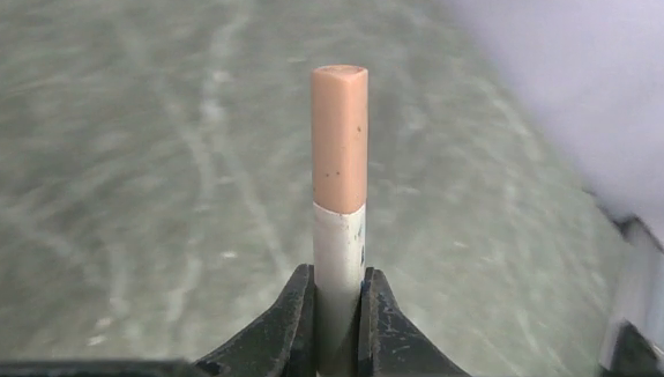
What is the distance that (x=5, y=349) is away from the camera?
0.813 feet

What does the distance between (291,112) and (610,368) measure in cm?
42.4

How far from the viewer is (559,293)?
0.51 meters

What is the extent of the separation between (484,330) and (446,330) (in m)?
0.05

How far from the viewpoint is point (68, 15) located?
13.47 inches

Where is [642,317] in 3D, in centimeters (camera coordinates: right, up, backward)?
(38.1, -15.7, -57.3)

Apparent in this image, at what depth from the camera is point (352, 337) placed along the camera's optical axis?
0.09 meters

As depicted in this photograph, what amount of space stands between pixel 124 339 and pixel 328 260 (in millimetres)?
211

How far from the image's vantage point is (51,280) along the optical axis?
0.890 feet

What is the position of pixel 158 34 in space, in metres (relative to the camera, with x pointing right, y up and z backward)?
(-0.123, 0.110, -0.374)

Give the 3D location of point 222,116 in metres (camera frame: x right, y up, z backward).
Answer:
(-0.079, 0.052, -0.374)

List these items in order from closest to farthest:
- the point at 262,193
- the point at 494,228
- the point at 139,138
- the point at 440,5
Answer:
1. the point at 139,138
2. the point at 262,193
3. the point at 494,228
4. the point at 440,5

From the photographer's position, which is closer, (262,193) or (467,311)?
(262,193)

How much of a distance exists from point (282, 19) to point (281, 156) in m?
0.14

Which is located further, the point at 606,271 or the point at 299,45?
the point at 606,271

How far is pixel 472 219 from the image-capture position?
0.48 meters

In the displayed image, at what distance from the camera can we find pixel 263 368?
0.07 meters

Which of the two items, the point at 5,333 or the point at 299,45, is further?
the point at 299,45

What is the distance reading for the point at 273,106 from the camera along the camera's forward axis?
1.319ft

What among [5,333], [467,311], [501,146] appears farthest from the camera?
[501,146]

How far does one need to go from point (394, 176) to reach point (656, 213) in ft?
1.46

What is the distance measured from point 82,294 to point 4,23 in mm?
172

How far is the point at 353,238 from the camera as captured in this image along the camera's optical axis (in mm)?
111
